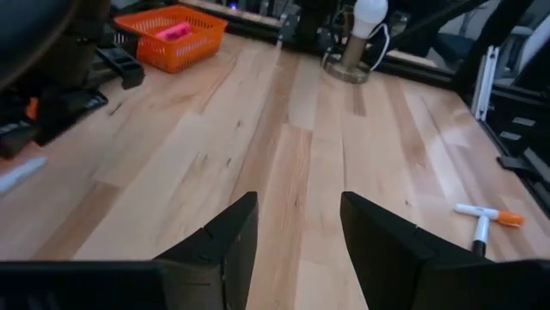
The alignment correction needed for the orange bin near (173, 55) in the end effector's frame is 6.6 in left and 2.3 in up.
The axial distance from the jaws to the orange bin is 13.8 in.
